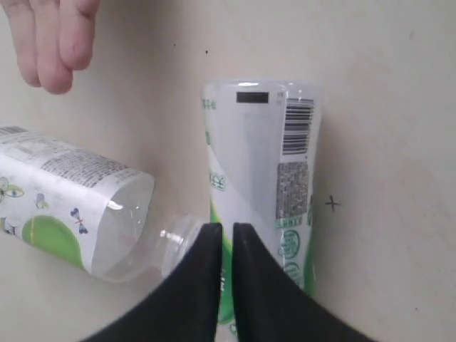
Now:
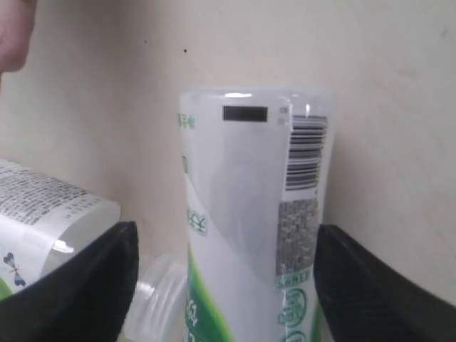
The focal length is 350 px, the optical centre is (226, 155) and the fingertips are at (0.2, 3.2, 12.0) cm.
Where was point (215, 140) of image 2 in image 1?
[231, 117]
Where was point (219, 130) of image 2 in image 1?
[233, 110]
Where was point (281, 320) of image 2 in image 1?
[280, 253]
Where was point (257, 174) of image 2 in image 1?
[261, 142]
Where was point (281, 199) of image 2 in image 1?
[279, 161]
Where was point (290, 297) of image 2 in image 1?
[287, 236]
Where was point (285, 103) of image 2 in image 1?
[282, 89]
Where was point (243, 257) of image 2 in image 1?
[252, 205]
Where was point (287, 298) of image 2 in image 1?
[284, 236]
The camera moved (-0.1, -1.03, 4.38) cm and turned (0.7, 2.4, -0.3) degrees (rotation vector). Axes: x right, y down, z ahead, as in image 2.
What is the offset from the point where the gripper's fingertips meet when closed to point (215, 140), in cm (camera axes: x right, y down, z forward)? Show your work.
In image 1: (231, 117)
Lens distortion: small
Corrected for the turn = (231, 117) rotated by (-0.7, -2.4, 0.3) degrees = (217, 121)
Parallax in y = 121 - 140 = -19 px
Pixels from centre = 121 - 155 = -34 px
Depth = (focal length * move down - pixels from centre * move ahead) / parallax = (350 * (-1.03) - (-34) * 4.38) / (-19) = (-360.5 - (-148.92)) / (-19) = -211.58 / (-19) = 11.1 cm
Right of the camera = (x - centre x) * depth / focal length = (215 - 226) * 11.1 / 350 = -0.3 cm
Down from the camera = (y - centre y) * depth / focal length = (140 - 155) * 11.1 / 350 = -0.5 cm
From the fingertips = (right, down, depth) - fingertips = (-0.3, -0.5, 11.1) - (0.2, 3.2, 12.0) = (-0.5, -3.7, -0.9) cm
Between the fingers? no
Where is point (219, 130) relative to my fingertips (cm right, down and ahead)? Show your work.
In image 1: (233, 110)
Lens distortion: small
Corrected for the turn = (233, 110) rotated by (-0.7, -2.4, 0.3) degrees = (219, 114)
Parallax in y = 114 - 130 = -16 px
Pixels from centre = 114 - 155 = -41 px
Depth = (focal length * move down - pixels from centre * move ahead) / parallax = (350 * (-1.03) - (-41) * 4.38) / (-16) = (-360.5 - (-179.58)) / (-16) = -180.92 / (-16) = 11.3 cm
Right of the camera = (x - centre x) * depth / focal length = (219 - 226) * 11.3 / 350 = -0.2 cm
Down from the camera = (y - centre y) * depth / focal length = (130 - 155) * 11.3 / 350 = -0.8 cm
From the fingertips = (right, down, depth) - fingertips = (-0.2, -0.8, 11.3) - (0.2, 3.2, 12.0) = (-0.4, -4.0, -0.7) cm
Between the fingers? no
